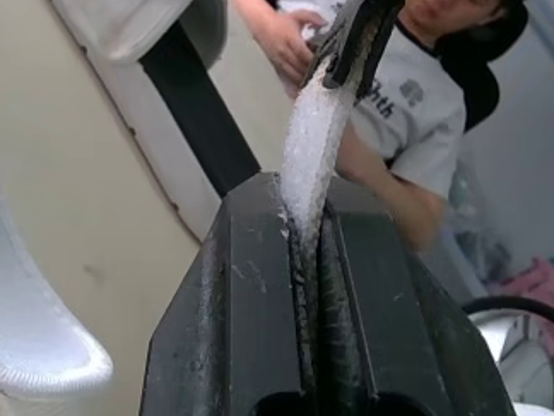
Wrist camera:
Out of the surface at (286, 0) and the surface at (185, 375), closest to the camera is the surface at (185, 375).
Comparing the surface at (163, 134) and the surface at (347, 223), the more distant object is the surface at (163, 134).
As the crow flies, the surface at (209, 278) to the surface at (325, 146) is 2.1 cm.
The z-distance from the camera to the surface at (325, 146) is 7.8 cm.
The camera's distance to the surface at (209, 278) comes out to 7.1 cm.
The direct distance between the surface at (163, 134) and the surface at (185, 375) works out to 27.6 cm.
